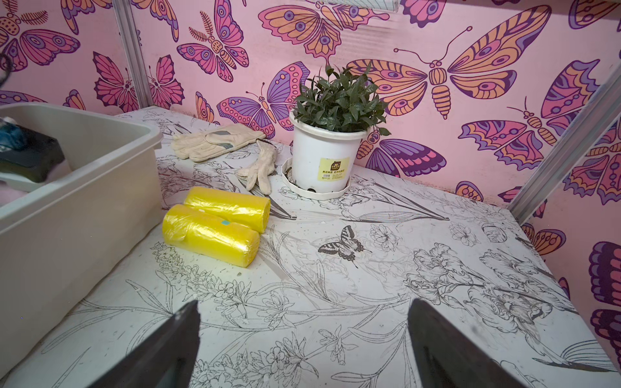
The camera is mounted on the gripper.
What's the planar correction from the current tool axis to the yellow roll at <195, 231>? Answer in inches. 6.1 inches to the left, 3.7 inches down
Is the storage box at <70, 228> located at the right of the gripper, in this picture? no
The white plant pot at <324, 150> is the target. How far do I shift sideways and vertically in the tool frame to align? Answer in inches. 1.3 inches to the right, 1.3 inches down
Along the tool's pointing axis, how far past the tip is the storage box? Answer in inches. 4.0 inches
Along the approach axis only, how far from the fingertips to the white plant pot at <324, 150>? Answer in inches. 13.3 inches
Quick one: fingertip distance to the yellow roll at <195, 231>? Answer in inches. 10.1 inches
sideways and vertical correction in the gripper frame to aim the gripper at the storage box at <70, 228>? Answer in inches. 8.6 inches to the left, 1.2 inches down
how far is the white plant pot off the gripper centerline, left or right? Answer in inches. 1.3 inches to the right
